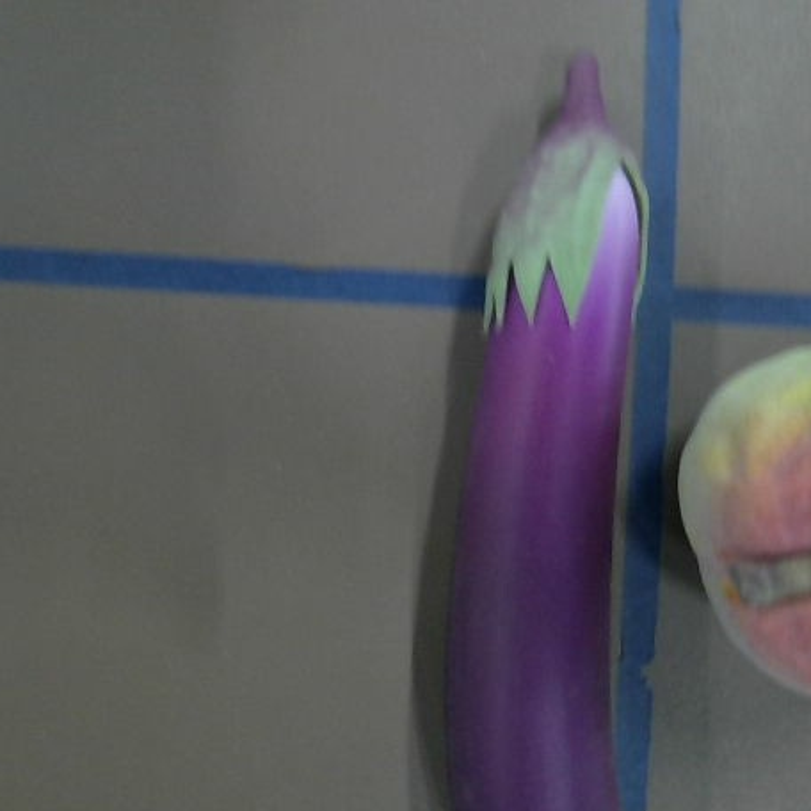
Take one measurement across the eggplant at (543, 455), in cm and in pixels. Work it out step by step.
Real size: about 3.7 cm
Endpoints: (471, 453), (620, 458)
Size in pixels = sqrt((620 - 471)^2 + (458 - 453)^2) = 149 px
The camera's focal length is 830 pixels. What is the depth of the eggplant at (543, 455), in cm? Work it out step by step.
Depth = focal length * real size / size in pixels = 830 * 3.7 / 149 = 20.6 cm
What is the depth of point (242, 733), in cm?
22.1
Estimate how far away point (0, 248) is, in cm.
22.4
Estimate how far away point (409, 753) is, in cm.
22.2
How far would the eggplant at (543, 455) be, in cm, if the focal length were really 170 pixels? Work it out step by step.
Depth = focal length * real size / size in pixels = 170 * 3.7 / 149 = 4.2 cm
